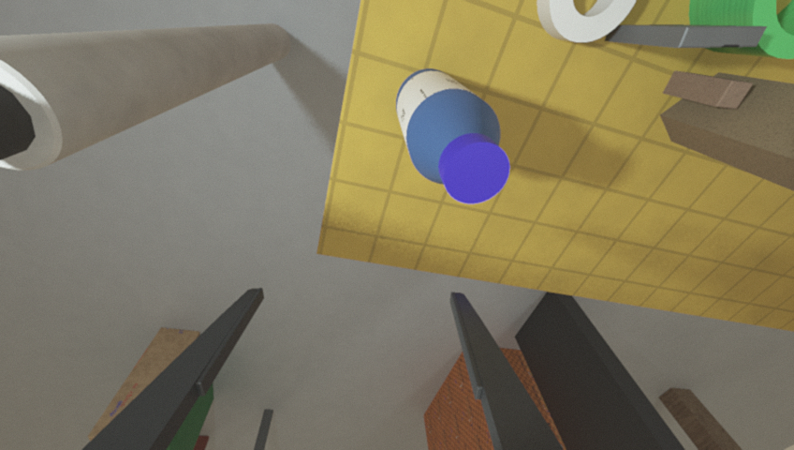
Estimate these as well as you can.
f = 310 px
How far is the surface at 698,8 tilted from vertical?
0 degrees
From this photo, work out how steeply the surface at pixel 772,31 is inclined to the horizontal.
0 degrees
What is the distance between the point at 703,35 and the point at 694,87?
8 centimeters
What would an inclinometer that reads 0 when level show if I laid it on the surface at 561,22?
0 degrees
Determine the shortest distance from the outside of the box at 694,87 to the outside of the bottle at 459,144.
18 centimeters
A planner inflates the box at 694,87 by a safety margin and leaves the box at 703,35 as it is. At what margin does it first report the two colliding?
3 centimeters
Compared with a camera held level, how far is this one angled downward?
57 degrees
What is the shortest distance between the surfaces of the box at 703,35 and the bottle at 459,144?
12 centimeters
